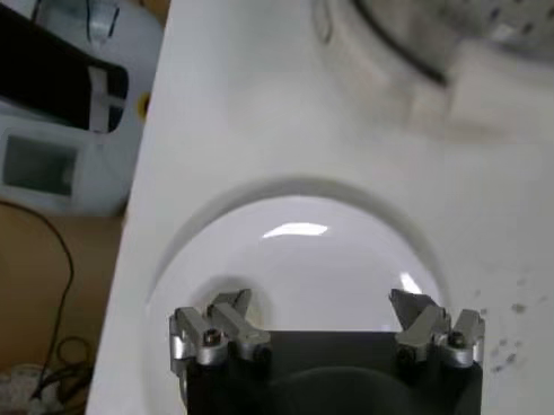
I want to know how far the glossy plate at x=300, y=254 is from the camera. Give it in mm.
393 mm
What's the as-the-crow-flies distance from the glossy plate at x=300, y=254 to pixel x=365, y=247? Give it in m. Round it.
0.07 m
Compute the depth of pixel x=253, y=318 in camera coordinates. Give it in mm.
393 mm
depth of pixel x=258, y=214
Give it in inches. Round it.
15 in
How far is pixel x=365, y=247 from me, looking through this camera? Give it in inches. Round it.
15 in
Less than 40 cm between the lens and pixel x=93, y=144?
no
